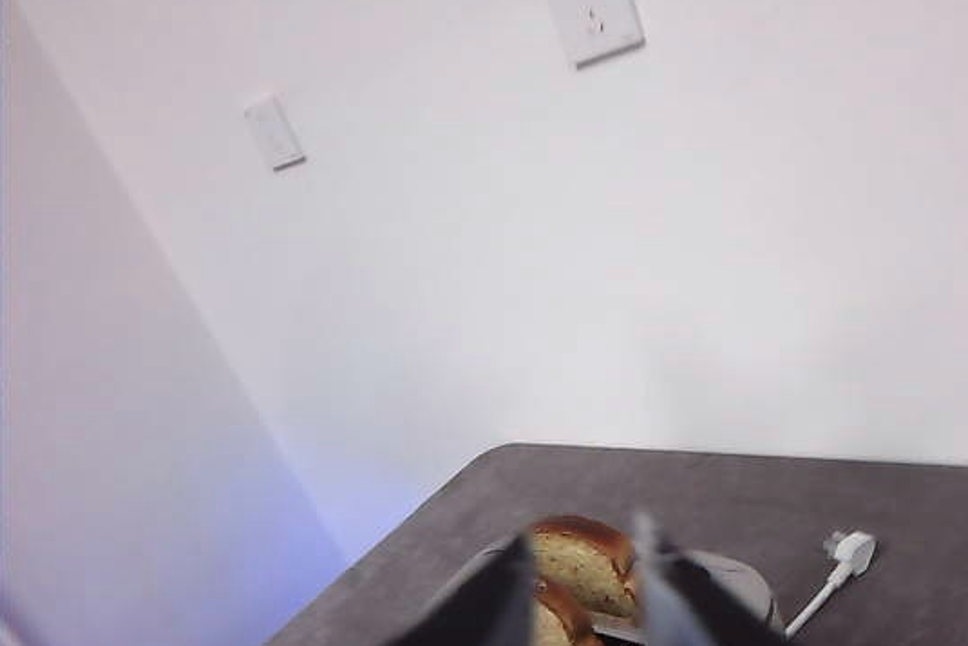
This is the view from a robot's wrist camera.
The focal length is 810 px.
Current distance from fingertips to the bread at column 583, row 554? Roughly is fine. It measures 39 cm.
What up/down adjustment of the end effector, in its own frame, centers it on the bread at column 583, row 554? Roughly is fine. Shift 21 cm down.
